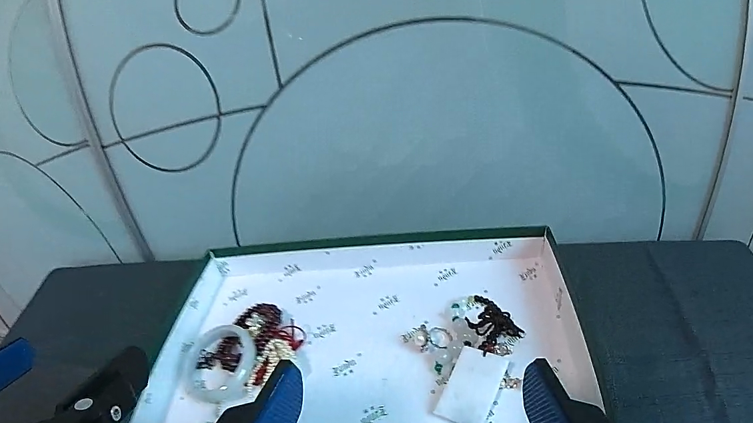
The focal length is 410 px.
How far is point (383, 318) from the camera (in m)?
0.336
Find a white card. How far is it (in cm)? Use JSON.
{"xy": [474, 386], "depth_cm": 26.6}
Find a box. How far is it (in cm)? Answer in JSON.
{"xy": [359, 298], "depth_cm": 35.5}
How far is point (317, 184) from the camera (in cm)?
40.9
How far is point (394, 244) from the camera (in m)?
0.369
